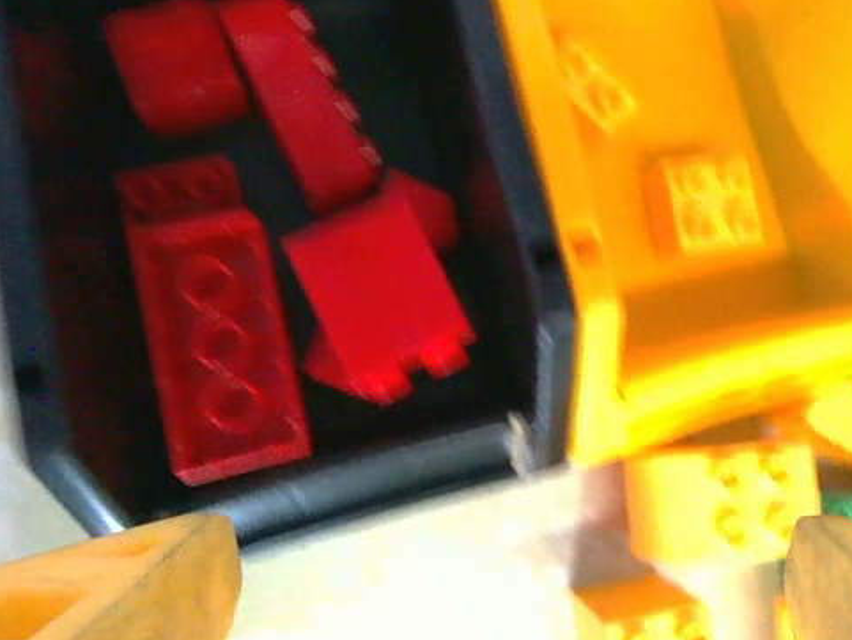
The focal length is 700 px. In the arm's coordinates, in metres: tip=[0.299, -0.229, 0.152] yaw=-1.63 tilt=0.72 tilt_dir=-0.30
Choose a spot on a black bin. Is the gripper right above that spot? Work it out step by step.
Black bin: pixel (364, 481)
Spot straight below the gripper: (440, 463)
Offset right in the picture ~ -0.021 m
Offset up in the picture ~ -0.004 m
Picture right, in the arm's axes = (cos(yaw), sin(yaw)) = (cos(-1.63), sin(-1.63)) = (-0.059, -0.998)
Picture up, in the arm's axes = (-sin(yaw), cos(yaw)) = (0.998, -0.059)
Move = offset right * picture right + offset up * picture up = -0.021 * (-0.059, -0.998) + (-0.004) * (0.998, -0.059) = (-0.003, 0.021) m
Goal = tip + move = (0.299, -0.229) + (-0.003, 0.021) = (0.296, -0.208) m
Length of the move = sqrt((-0.003)**2 + 0.021**2) = 0.021 m
Lined up (within 0.02 m)? 0.021 >= 0.02, so no
